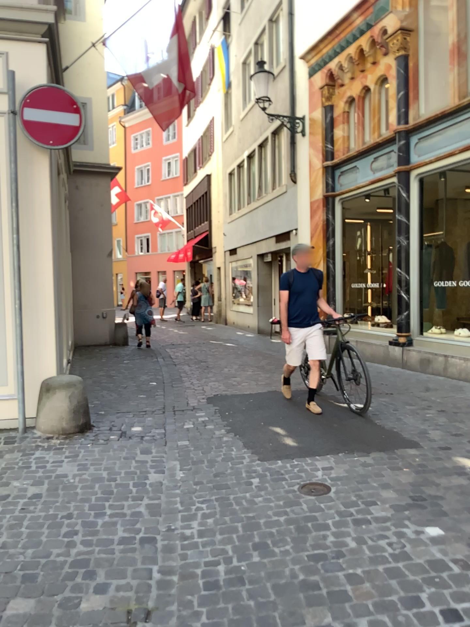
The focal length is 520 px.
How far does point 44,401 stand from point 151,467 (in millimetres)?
1364

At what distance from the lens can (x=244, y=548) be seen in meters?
2.61

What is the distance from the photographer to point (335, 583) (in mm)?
2277

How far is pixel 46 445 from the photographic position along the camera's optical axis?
13.5 ft

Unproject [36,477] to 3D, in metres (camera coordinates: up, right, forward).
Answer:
(-1.12, -1.34, 3.49)

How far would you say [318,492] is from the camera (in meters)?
3.21

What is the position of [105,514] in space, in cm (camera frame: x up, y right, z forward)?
(-117, -75, 298)

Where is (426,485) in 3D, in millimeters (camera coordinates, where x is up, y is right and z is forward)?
(-1093, 1199, 3270)

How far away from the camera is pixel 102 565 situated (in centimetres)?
247

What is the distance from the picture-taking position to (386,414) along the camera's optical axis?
4.93 metres

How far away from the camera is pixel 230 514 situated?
2980 millimetres

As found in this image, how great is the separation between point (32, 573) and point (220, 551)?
2.91 ft

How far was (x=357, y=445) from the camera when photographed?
13.3ft

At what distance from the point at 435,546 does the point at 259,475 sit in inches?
50.9

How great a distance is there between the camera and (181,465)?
3.76 metres
